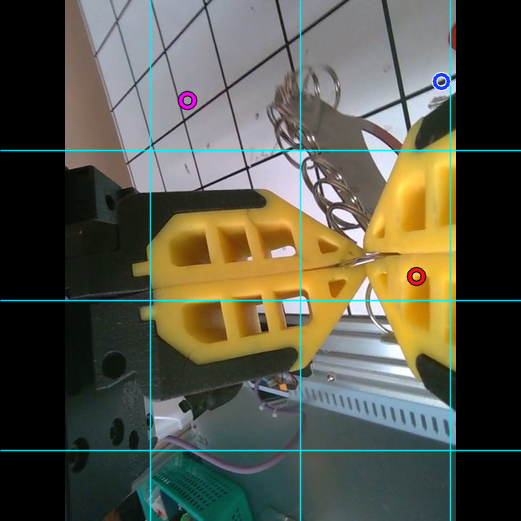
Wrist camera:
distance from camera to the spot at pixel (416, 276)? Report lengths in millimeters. 66 mm
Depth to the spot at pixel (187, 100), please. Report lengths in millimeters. 455 mm
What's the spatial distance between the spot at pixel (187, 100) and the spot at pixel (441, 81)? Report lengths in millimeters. 332 mm
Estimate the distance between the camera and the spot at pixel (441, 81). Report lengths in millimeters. 253 mm
